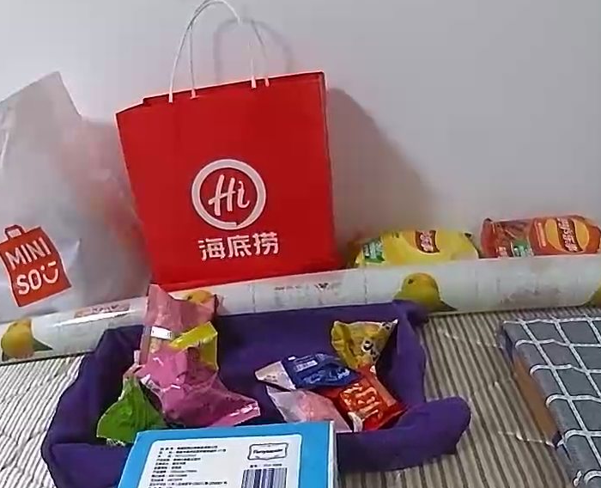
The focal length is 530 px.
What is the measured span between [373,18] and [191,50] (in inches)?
8.96

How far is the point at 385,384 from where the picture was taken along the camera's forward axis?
483 millimetres

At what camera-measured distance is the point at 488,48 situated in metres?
0.64

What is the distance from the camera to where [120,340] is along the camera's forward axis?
57.6cm

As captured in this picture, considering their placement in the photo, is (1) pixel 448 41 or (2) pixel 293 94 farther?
(1) pixel 448 41

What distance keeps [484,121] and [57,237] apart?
1.824ft

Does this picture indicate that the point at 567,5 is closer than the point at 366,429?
No

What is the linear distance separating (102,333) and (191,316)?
130mm

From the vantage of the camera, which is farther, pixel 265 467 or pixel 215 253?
pixel 215 253

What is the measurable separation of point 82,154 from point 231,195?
0.20 m

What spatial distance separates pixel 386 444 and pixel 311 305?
0.23m

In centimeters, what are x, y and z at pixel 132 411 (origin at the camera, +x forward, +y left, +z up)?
(40.4, 14.1, -13.0)

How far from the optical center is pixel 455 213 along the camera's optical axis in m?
0.72

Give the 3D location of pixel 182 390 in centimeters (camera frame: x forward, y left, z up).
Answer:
(42.7, 10.2, -11.9)

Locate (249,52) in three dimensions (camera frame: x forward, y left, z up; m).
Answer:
(0.650, 0.070, 0.249)

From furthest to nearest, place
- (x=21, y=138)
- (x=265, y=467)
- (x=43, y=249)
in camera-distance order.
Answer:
(x=43, y=249), (x=21, y=138), (x=265, y=467)

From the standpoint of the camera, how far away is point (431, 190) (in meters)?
0.71

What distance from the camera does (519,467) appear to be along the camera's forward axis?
1.196 ft

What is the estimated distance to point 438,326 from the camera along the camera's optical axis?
57.5 cm

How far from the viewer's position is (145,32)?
0.64 meters

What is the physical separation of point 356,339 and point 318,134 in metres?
0.23

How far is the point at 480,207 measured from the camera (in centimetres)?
71.8

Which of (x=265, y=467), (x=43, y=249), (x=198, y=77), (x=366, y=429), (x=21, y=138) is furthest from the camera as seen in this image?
(x=198, y=77)
